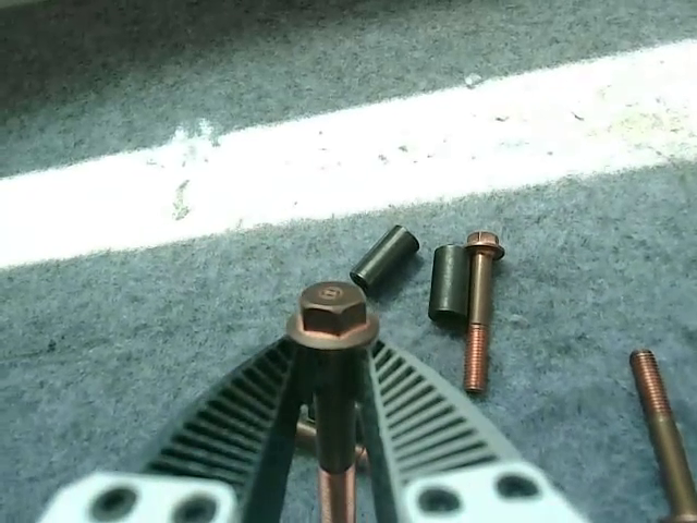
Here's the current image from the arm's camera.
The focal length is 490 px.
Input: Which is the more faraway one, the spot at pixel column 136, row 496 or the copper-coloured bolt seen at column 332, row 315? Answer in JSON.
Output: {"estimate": "copper-coloured bolt seen at column 332, row 315"}
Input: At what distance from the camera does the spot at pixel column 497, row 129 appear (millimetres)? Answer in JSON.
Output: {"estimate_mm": 282}
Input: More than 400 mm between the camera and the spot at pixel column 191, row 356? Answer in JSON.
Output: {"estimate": false}
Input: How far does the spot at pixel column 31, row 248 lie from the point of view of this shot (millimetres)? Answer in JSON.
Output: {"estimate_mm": 282}
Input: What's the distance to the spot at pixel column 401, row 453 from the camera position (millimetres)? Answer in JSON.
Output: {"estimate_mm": 81}
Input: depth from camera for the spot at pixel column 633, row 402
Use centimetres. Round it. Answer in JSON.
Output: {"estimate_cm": 21}
